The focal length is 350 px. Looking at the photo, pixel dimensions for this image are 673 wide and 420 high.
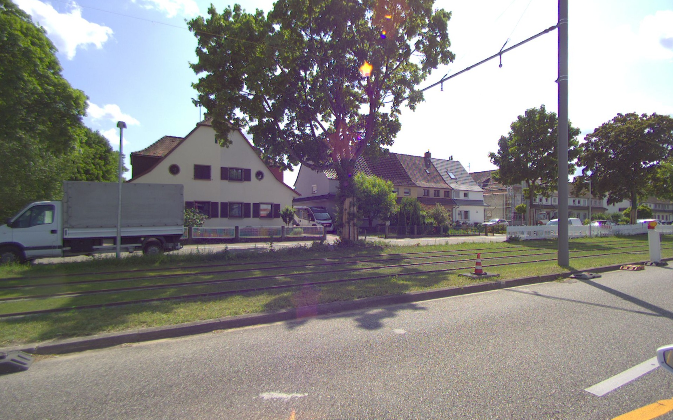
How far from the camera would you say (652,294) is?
693 cm

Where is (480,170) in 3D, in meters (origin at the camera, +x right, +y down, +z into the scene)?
(24.70, -7.10, 60.44)

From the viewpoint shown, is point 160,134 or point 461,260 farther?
point 160,134

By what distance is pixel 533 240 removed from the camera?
22.4 m

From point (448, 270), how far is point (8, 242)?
14012 millimetres

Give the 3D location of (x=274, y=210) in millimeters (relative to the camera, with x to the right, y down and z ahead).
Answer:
(-5610, -135, 30082)

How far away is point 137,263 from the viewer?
1102 cm

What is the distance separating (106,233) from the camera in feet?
40.2

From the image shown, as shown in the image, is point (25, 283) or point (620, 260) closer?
point (25, 283)

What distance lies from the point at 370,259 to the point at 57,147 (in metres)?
11.8

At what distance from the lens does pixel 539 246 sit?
18.2 meters

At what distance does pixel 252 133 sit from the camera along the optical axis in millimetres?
17635

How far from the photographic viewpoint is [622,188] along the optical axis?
118 ft

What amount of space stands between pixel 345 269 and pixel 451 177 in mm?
43214

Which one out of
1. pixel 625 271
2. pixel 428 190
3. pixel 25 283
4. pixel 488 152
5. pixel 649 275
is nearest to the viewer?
pixel 25 283

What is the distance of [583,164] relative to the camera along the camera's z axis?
3659cm

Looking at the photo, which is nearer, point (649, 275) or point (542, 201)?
point (649, 275)

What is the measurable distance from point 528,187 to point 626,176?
15143 mm

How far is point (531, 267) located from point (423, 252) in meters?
5.48

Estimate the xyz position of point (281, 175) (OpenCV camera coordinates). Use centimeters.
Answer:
(-536, -332, 3247)

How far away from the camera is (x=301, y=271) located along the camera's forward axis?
9601mm

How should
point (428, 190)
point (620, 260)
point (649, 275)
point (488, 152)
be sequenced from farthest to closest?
point (428, 190)
point (488, 152)
point (620, 260)
point (649, 275)

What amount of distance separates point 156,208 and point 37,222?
351 cm
